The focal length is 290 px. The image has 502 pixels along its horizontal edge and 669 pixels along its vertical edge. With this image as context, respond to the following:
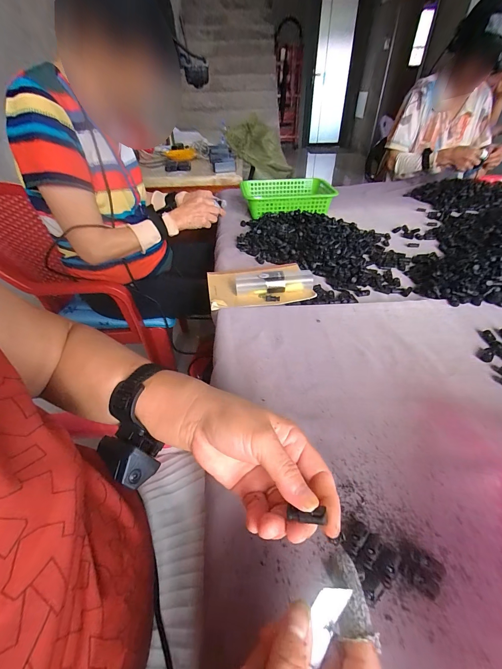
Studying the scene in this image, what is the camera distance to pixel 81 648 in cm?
18.5

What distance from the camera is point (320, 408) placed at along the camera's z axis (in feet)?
1.23

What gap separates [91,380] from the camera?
290mm

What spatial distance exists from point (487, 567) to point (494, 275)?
0.53 meters

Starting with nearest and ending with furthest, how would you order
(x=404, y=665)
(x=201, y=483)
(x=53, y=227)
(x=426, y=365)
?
(x=404, y=665) → (x=201, y=483) → (x=426, y=365) → (x=53, y=227)

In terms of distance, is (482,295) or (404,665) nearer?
(404,665)

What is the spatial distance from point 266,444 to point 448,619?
0.668 ft

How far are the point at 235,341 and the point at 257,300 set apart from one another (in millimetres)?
143

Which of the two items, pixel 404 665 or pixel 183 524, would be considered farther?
pixel 183 524

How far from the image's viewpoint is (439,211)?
3.209 feet

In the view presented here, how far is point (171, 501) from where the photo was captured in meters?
0.36

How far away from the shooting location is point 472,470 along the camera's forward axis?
0.31 m

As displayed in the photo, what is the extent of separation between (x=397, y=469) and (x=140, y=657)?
0.28 meters

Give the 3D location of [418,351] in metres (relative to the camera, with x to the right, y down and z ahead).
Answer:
(0.262, 0.027, 0.450)

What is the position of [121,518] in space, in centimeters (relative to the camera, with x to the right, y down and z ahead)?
(-11.8, 16.8, 26.3)

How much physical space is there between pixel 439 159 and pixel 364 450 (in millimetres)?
1280

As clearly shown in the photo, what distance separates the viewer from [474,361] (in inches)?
17.20

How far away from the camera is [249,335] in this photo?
48.2 cm

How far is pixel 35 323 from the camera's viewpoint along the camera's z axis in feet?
0.84

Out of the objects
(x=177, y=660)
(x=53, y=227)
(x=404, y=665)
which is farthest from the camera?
(x=53, y=227)

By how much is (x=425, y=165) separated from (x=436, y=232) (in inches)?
20.91

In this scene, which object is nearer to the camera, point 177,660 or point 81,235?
point 177,660

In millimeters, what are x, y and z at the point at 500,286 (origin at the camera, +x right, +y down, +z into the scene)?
(483, -93, 559)
